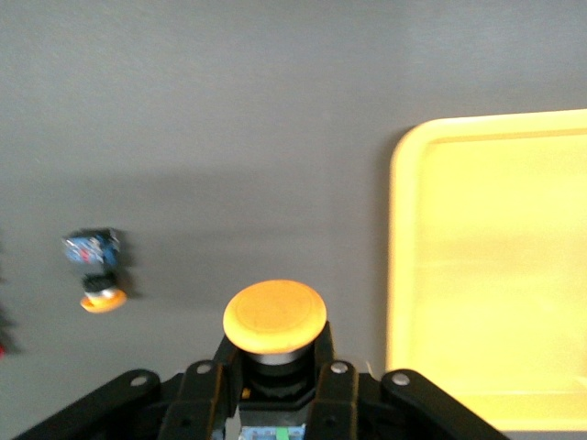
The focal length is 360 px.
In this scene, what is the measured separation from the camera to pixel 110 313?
39.6 cm

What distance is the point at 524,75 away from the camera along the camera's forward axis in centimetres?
28.4

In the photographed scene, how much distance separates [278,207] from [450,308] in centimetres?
20.4

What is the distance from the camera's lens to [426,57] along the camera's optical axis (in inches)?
11.17

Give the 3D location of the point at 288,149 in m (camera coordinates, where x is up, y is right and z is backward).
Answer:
(0.064, -0.007, -0.318)

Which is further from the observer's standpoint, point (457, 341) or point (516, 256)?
point (457, 341)

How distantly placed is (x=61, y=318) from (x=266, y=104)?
1.107 feet

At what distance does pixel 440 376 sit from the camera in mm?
395

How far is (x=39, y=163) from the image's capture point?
1.110 ft

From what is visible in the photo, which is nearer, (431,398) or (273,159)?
(431,398)

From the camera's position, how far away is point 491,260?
339mm

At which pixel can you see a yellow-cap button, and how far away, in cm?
(274, 316), 12.9 cm

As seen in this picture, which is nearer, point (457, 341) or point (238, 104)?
point (238, 104)

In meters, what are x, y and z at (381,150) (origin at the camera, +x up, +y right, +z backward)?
(0.062, 0.075, -0.313)

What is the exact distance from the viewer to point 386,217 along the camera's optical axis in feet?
1.10

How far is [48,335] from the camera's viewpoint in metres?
0.41

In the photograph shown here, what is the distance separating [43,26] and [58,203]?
0.16 meters

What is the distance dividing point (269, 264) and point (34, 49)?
281 millimetres
